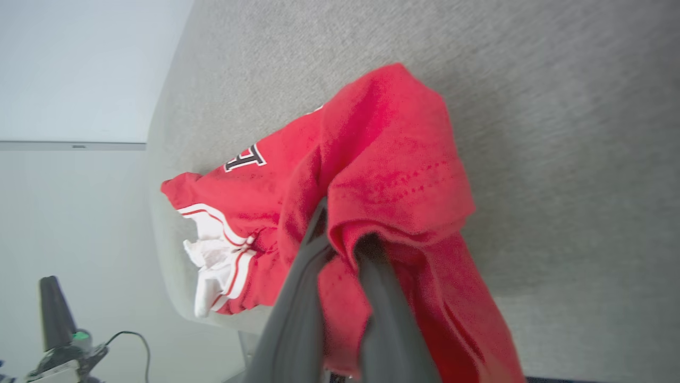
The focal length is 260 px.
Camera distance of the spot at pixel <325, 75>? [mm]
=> 187 mm
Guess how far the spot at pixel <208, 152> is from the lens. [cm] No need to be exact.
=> 34 cm
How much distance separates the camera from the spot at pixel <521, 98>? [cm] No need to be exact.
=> 12 cm
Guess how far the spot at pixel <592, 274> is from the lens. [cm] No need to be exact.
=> 11 cm
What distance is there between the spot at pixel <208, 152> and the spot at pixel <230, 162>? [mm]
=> 85 mm
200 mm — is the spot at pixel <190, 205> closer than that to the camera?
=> No
